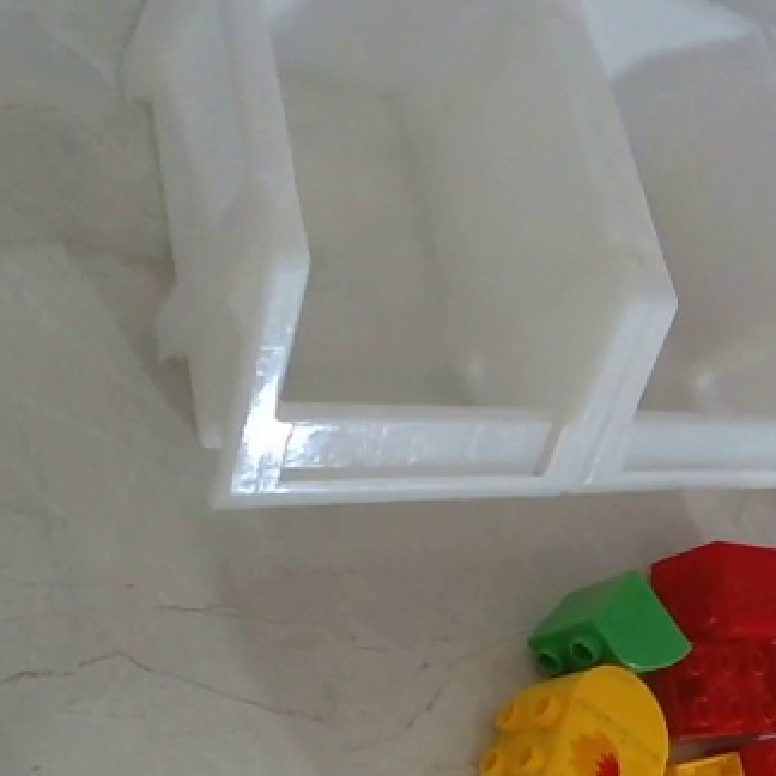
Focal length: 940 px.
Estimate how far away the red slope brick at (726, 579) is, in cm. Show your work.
Physical span ≈ 3.4 cm
Edges: (726, 542), (726, 640)
Span in pixels = 640 - 542 = 98 px
Distance = focal length × physical span / span in pixels = 940 × 3.4 / 98 = 32.6 cm
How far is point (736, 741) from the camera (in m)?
0.332
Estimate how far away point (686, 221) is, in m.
0.395
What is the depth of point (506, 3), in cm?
30.4
